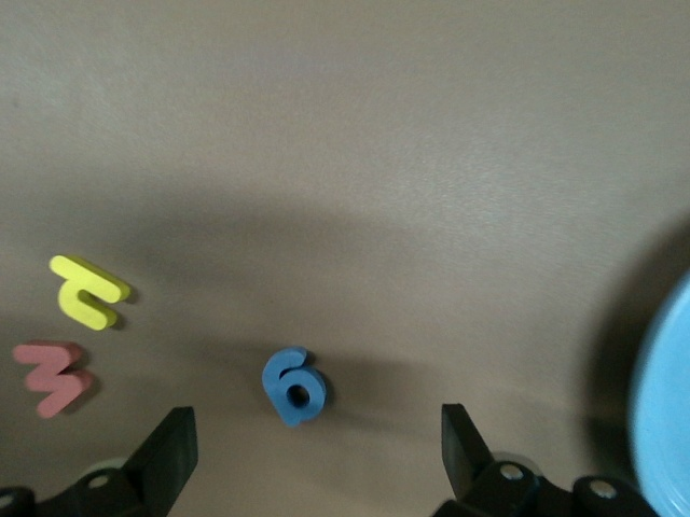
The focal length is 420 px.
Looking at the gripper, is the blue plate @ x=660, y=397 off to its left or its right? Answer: right
